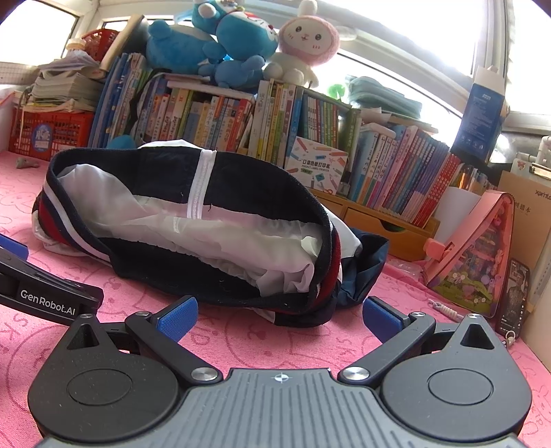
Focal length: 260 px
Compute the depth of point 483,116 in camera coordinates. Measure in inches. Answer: ~17.4 inches
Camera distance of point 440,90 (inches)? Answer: ~23.2 inches
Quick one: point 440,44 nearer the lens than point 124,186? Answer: Nope
